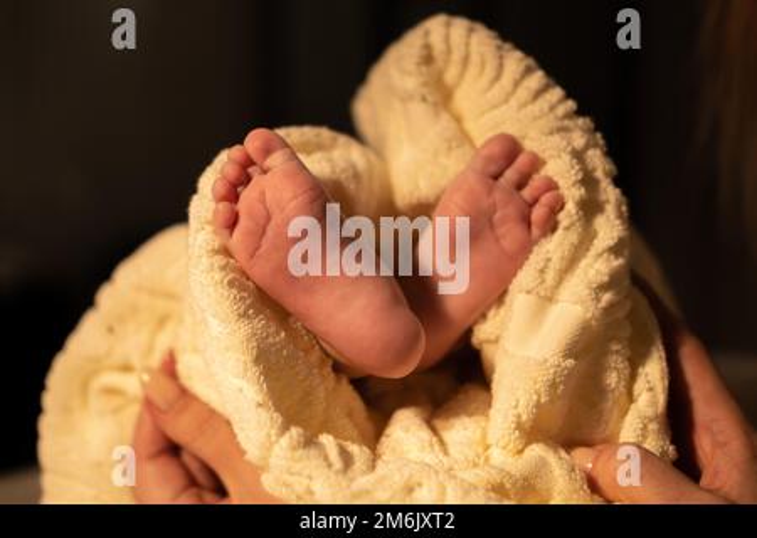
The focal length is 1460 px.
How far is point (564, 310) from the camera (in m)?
0.420
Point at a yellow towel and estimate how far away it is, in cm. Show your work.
Position in the image: (418, 419)
Endpoints: (44, 424), (629, 242)
Size in pixels = √((629 − 44)² + (424 − 242)²) = 613 px
True size ≈ 18.0 cm
Distance = focal length × true size / size in pixels = 1460 × 18.0 / 613 = 42.9 cm
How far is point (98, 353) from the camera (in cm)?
52.0
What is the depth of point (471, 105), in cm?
46.9
